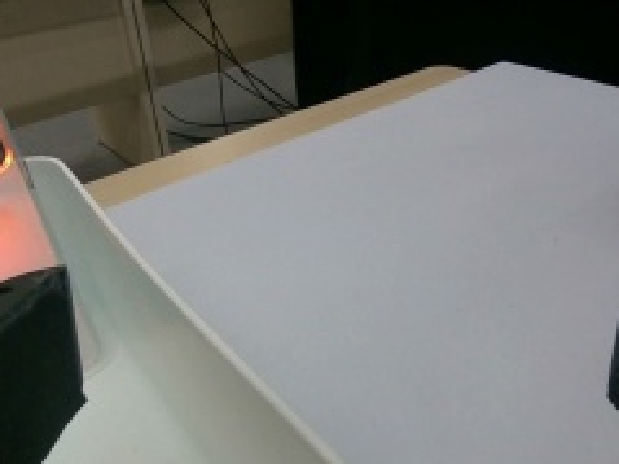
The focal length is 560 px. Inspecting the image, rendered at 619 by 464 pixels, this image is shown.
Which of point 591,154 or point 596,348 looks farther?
point 591,154

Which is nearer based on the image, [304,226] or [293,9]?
[304,226]

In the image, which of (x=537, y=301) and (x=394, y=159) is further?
(x=394, y=159)

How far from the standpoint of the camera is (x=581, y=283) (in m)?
0.290

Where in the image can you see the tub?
(180, 364)

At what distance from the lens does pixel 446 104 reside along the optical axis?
51.3 cm

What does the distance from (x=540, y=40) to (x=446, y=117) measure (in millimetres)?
792

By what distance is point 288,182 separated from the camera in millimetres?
497

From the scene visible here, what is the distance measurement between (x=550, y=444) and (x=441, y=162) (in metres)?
0.250

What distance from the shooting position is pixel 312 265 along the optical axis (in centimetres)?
38.3

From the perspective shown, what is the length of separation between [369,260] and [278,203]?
0.425 feet

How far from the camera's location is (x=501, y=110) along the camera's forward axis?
47.0 centimetres

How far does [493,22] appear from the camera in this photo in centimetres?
124.0

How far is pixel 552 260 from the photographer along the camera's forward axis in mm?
310

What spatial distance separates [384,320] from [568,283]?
0.322ft

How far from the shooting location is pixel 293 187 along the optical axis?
48.4 centimetres

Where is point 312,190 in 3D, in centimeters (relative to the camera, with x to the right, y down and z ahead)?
(0.2, -3.4, 47.0)

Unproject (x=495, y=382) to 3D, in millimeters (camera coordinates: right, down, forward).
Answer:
(86, 69, 259)
